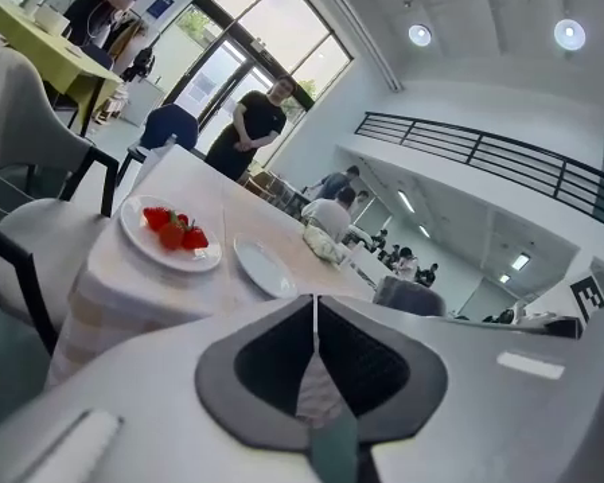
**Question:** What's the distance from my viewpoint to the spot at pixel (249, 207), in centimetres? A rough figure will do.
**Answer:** 65 centimetres or so.

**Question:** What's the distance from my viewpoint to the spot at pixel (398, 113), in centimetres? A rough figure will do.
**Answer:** 394 centimetres or so.

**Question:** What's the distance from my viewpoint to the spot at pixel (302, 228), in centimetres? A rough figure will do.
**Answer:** 96 centimetres or so.

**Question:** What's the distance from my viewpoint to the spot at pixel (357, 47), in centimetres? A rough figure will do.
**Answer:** 347 centimetres or so.

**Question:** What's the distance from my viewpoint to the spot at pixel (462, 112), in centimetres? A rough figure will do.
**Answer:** 280 centimetres or so.

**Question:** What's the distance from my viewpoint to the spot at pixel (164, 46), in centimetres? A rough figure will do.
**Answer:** 221 centimetres or so.

